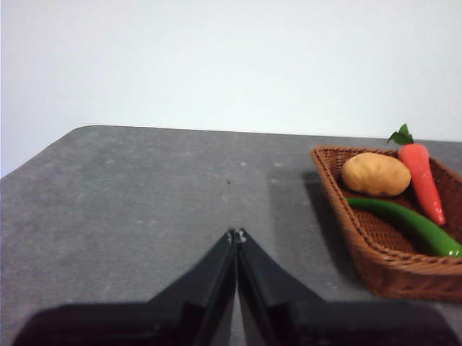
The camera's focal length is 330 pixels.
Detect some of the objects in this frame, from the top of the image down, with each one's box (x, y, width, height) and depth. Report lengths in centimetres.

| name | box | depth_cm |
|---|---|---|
| red carrot | [387, 124, 59, 101] | 48.5 |
| brown wicker basket | [311, 146, 151, 156] | 27.2 |
| yellow potato | [341, 153, 70, 43] | 46.3 |

